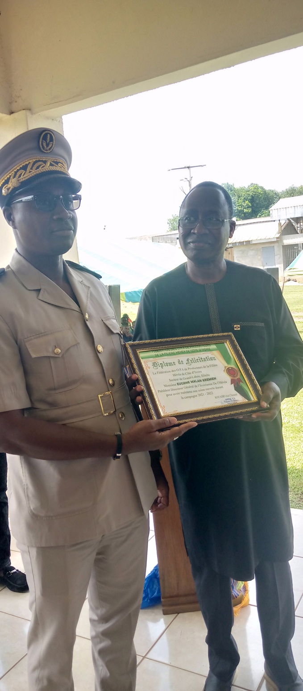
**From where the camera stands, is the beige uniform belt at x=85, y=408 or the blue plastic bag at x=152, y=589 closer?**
The beige uniform belt is nearer the lens.

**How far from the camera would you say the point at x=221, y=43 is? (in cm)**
216.5 centimetres, roughly.

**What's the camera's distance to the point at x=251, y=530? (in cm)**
The point at x=251, y=530 sits about 172.9 centimetres away.

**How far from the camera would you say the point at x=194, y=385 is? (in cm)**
The camera is 161.6 centimetres from the point at x=194, y=385.

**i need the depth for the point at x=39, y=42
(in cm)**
The camera is 268.4 centimetres from the point at x=39, y=42.

